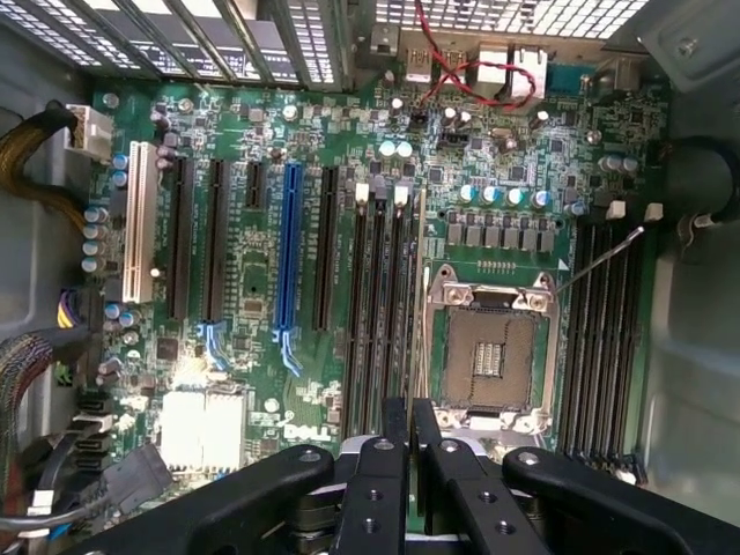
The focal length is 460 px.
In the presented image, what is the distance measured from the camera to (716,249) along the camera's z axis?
217 mm

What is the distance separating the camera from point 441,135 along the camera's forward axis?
0.804 ft

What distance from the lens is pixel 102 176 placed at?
0.251m

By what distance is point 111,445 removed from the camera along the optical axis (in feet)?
0.846

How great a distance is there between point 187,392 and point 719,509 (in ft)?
0.885

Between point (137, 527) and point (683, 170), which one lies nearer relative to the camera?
point (137, 527)

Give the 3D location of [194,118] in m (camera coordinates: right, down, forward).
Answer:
(-0.096, -0.091, 0.250)

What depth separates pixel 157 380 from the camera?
0.843 feet

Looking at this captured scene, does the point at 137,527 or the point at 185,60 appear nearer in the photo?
the point at 137,527

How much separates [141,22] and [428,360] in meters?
0.211

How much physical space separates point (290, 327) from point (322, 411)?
5.2cm

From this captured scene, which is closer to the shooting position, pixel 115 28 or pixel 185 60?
pixel 115 28

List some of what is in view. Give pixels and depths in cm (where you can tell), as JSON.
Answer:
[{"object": "ram", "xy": [417, 288]}, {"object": "processor socket", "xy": [486, 359], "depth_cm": 25.7}, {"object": "motherboard", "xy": [243, 288], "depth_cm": 25.5}]

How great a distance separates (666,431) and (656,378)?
29 mm

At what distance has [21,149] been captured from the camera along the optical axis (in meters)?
0.184

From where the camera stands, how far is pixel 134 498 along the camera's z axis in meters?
0.197

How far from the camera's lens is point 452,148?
0.252 metres

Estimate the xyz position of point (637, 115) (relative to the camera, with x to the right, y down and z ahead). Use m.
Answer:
(0.151, -0.094, 0.253)
